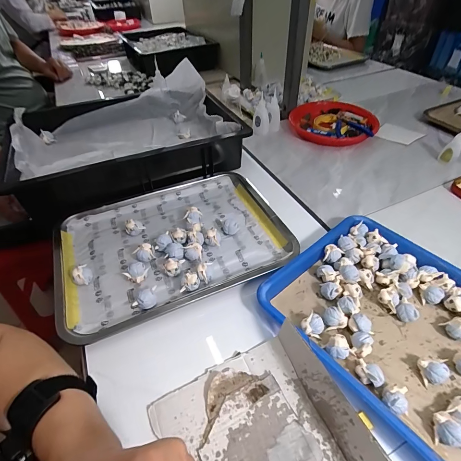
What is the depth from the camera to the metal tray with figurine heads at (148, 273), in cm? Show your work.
Edges: (55, 328), (293, 234)
Physical span across the view: about 42.5 cm
Span in pixels = sqrt((293 - 55)^2 + (328 - 234)^2) = 256 px
Focal length: about 290 px
Distance from the camera = focal length * physical span / span in pixels = 290 * 42.5 / 256 = 48.1 cm
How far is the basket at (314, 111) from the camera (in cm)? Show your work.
Edges: (289, 124), (380, 124)
Physical span across the view: about 23.4 cm
Span in pixels = 380 - 289 = 91 px
Distance from the camera = focal length * physical span / span in pixels = 290 * 23.4 / 91 = 74.6 cm
